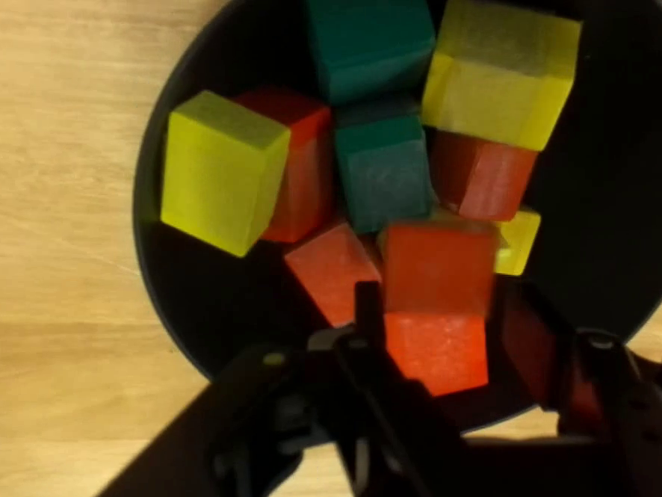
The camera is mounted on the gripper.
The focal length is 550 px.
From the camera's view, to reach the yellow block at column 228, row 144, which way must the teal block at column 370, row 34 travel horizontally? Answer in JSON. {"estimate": "left"}
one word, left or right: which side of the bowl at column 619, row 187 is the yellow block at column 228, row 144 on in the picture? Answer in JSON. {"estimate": "left"}
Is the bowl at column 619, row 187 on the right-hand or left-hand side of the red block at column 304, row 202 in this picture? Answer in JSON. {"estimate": "right"}
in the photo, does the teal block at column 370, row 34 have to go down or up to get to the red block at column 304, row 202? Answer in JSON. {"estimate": "down"}
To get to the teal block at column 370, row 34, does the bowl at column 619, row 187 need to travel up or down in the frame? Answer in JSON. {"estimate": "up"}
